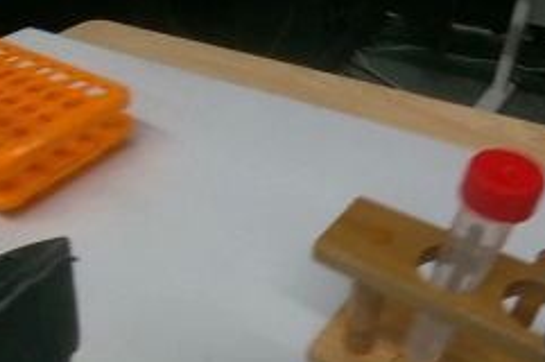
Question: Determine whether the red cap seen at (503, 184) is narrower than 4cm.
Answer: Yes.

